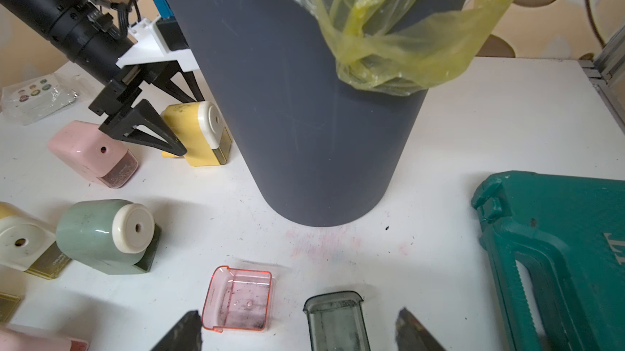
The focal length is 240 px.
**Question:** Is the yellow bag at 407,34 inside 9 centimetres of the manipulator's finger tips?
**Answer:** No

**Question:** Is the pink tray at 237,299 inside 10 centimetres of the manipulator's finger tips?
**Answer:** No

**Question:** Is the grey tray at 338,333 inside 9.7 centimetres of the manipulator's finger tips?
**Answer:** No

**Question:** Is the pink sharpener at 91,151 inside 20 centimetres of the manipulator's finger tips?
**Answer:** No

